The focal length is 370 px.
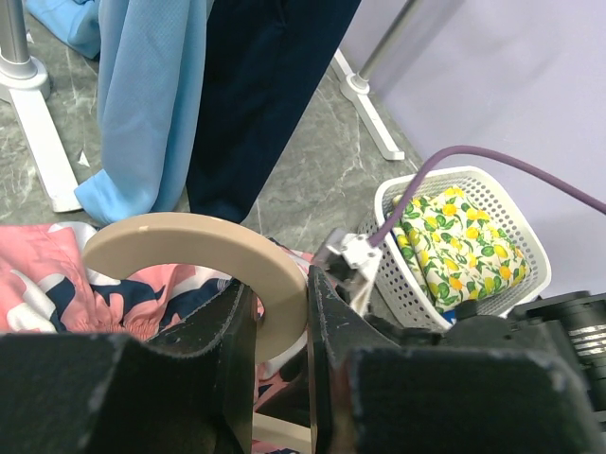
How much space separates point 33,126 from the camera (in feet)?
1.303

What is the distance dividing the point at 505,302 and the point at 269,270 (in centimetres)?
53.8

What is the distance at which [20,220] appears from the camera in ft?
1.195

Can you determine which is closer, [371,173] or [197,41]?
[197,41]

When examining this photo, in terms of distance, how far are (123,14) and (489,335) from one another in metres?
0.279

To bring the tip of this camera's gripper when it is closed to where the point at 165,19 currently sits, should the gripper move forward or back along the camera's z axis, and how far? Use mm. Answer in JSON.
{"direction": "forward", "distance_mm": 57}

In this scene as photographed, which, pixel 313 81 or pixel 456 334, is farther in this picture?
pixel 313 81

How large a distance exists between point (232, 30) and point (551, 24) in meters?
0.559

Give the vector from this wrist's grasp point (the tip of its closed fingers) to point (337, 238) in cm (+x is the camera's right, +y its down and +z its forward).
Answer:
(3.2, -1.1, 12.2)

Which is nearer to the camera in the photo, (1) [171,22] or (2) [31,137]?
(1) [171,22]

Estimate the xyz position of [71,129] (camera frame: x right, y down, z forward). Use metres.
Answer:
(-0.273, -0.119, 0.435)

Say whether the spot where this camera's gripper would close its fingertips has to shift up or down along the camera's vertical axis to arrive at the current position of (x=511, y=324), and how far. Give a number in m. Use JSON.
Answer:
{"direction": "down", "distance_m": 0.033}

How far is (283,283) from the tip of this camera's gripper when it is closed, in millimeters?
24

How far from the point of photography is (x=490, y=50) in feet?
2.171

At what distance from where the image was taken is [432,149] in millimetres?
799

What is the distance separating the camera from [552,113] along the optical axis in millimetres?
621

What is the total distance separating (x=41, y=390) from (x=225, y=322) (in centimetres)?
5.8

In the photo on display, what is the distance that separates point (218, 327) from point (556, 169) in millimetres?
737

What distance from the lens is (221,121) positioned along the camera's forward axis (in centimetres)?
37.8

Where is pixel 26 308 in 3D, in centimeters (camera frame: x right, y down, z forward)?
(-19.6, 5.6, 26.0)

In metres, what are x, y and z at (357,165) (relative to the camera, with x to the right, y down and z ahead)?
(0.098, -0.112, 0.655)

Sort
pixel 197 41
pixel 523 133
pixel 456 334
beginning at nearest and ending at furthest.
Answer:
1. pixel 456 334
2. pixel 197 41
3. pixel 523 133

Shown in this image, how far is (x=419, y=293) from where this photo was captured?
0.450m

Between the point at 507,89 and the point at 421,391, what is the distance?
0.773 m

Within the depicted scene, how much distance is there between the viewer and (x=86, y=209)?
0.372 meters

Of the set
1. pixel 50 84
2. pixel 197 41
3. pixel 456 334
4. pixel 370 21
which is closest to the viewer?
pixel 456 334

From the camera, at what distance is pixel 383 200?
561 millimetres
